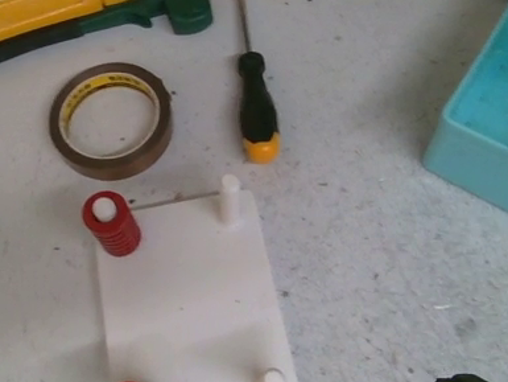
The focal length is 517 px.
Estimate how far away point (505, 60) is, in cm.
40.7
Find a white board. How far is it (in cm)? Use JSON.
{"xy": [192, 309], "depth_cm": 35.0}
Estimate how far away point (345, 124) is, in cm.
40.8
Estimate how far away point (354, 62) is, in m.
0.43
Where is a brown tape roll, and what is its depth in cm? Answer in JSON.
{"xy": [111, 117], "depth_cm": 43.0}
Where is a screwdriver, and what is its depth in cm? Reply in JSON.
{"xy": [255, 98], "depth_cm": 39.4}
